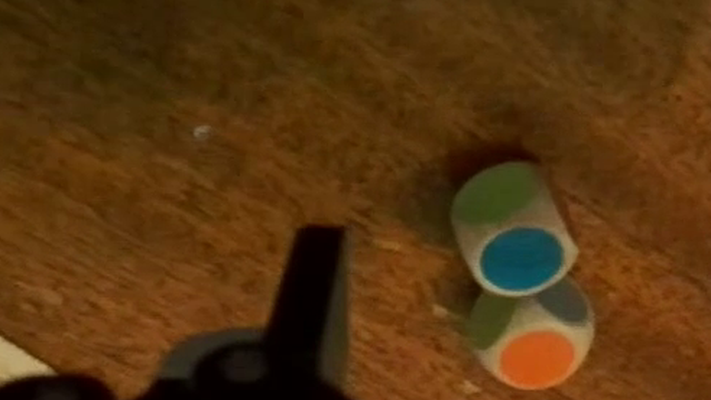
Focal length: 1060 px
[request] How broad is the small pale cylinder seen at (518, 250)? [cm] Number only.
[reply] 2.0
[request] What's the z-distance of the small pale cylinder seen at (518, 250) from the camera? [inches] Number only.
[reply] 8.0
